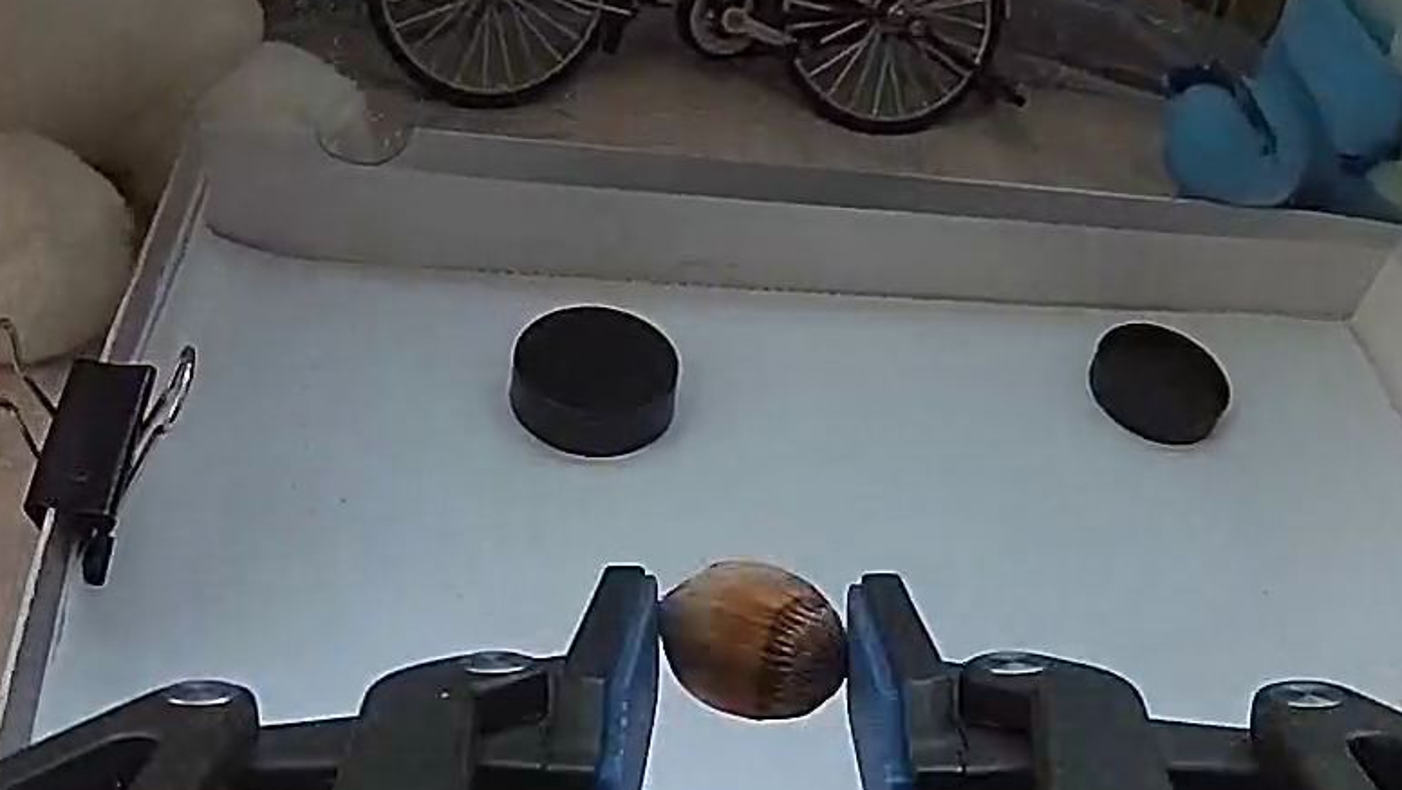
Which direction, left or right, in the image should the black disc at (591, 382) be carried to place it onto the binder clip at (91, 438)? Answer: left
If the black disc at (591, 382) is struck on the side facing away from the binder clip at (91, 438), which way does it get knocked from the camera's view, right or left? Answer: left
